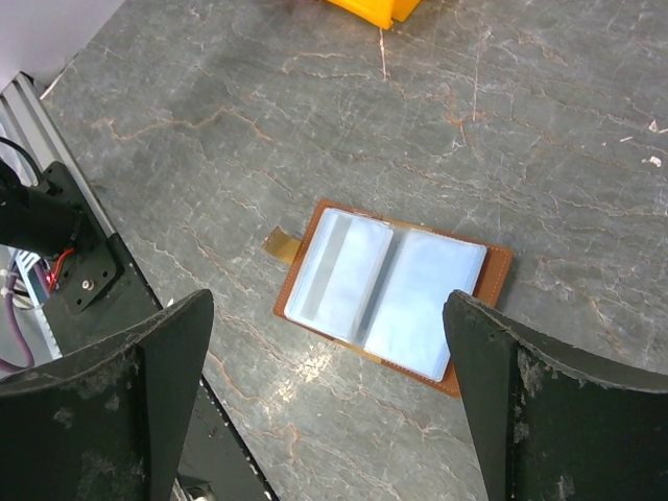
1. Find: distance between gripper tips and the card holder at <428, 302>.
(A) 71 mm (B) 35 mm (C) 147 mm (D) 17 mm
C
